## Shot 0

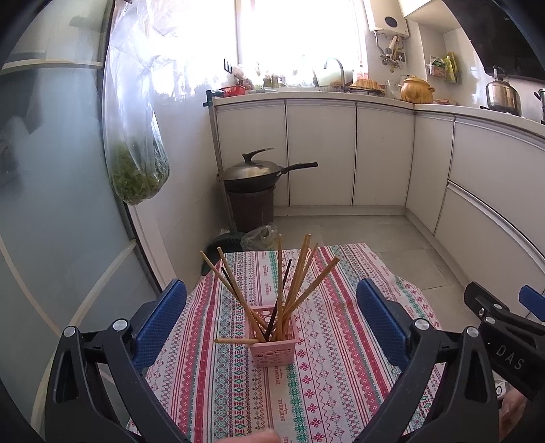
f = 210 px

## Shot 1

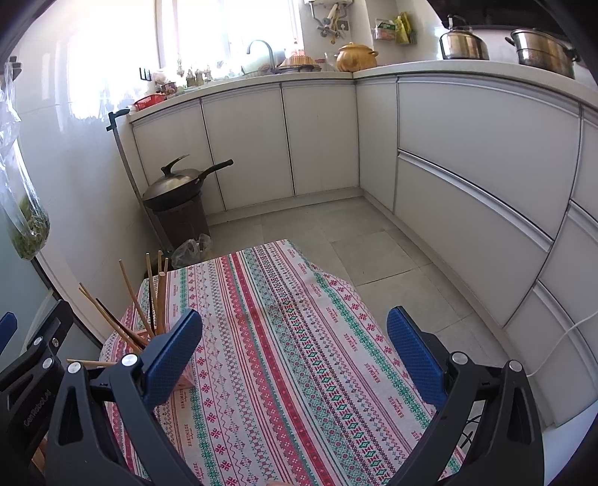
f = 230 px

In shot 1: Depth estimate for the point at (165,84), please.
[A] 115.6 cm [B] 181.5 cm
A
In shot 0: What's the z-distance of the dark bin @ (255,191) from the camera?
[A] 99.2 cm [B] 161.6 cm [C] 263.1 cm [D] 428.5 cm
A
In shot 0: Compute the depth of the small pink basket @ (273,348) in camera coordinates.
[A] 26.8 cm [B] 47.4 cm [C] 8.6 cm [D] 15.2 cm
A
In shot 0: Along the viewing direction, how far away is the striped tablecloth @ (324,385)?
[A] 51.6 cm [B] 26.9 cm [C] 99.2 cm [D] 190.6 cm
B
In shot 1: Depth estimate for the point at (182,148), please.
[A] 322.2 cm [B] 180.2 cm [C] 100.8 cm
C
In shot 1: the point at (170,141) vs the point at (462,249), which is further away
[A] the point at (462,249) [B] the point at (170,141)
B
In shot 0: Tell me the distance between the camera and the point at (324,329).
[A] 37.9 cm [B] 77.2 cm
A
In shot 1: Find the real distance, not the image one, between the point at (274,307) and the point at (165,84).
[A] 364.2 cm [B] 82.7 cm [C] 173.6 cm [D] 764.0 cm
C
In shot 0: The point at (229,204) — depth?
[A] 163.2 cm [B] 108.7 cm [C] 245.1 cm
B
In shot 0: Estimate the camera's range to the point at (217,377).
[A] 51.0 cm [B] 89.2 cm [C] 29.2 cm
C
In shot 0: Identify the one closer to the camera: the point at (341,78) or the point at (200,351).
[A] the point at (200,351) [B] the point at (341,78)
A
